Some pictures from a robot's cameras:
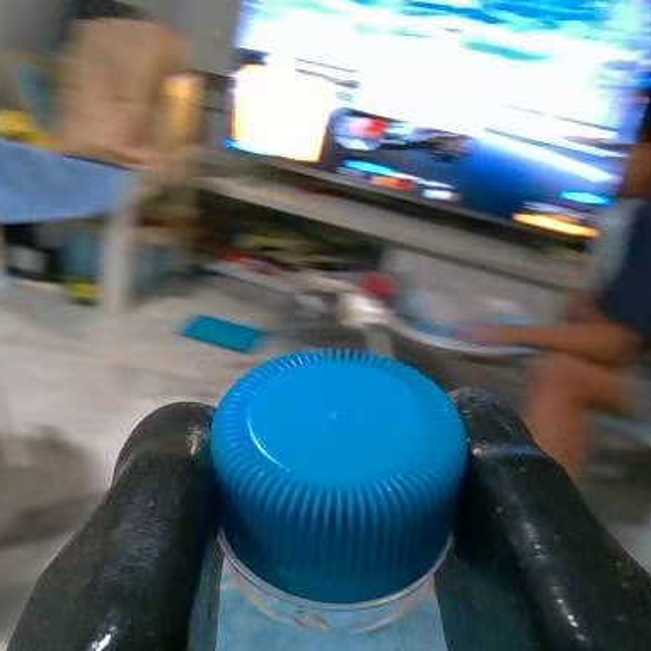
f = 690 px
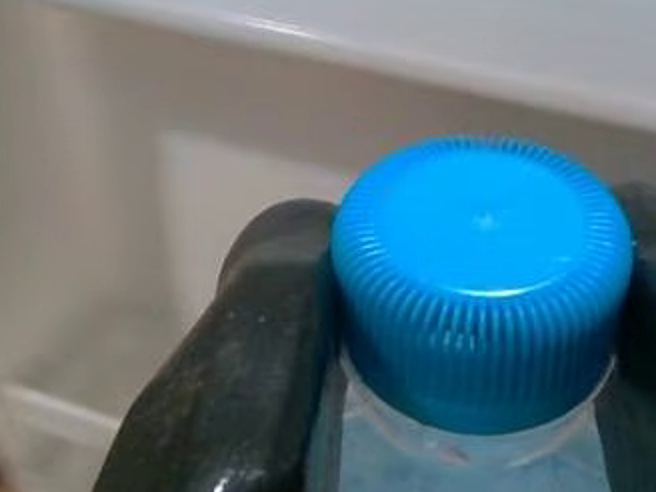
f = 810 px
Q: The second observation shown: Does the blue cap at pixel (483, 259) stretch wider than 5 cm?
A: no
